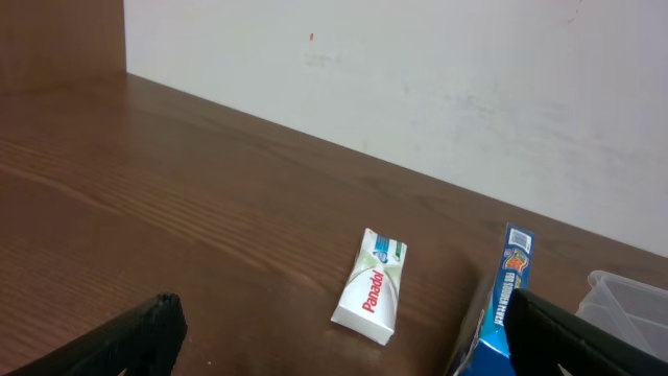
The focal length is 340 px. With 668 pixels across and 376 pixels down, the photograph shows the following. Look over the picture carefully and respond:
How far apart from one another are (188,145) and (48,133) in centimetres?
16.3

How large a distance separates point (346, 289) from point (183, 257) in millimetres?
154

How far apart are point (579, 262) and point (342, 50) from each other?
1.628 ft

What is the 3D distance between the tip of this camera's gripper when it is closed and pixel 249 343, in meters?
0.197

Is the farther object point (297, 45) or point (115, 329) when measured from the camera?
point (297, 45)

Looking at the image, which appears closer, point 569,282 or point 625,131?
point 569,282

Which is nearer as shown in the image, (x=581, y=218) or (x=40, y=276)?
(x=40, y=276)

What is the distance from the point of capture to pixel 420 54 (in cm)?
54.0

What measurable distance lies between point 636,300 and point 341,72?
0.481m

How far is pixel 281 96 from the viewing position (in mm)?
618

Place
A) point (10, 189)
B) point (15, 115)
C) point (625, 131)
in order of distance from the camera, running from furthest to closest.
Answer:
point (625, 131) > point (15, 115) > point (10, 189)

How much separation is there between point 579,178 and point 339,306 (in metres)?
0.528

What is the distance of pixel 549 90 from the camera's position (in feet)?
1.730

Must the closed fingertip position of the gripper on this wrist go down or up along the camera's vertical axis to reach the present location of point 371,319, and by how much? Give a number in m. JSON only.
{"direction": "down", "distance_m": 0.072}

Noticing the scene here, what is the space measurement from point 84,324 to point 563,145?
0.668m

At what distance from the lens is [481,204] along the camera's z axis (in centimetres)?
58.7

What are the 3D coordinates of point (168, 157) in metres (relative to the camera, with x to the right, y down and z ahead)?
(-0.224, -0.042, 0.449)

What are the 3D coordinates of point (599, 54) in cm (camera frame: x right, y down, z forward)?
(38.7, -19.7, 49.3)

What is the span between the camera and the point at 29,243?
11.15 inches

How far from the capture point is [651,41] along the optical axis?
47.5 centimetres

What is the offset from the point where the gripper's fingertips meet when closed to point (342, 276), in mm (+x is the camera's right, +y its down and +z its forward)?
(7, 56, 253)

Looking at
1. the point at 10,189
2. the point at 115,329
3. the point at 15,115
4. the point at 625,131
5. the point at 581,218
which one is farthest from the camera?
the point at 581,218

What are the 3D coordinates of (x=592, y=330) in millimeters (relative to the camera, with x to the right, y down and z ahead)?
(51, 29, 67)

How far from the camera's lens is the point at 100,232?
0.313 metres

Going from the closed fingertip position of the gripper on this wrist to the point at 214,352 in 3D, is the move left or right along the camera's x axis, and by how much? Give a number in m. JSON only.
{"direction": "left", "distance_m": 0.089}

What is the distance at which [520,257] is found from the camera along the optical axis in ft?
0.881

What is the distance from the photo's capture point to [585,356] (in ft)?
0.209
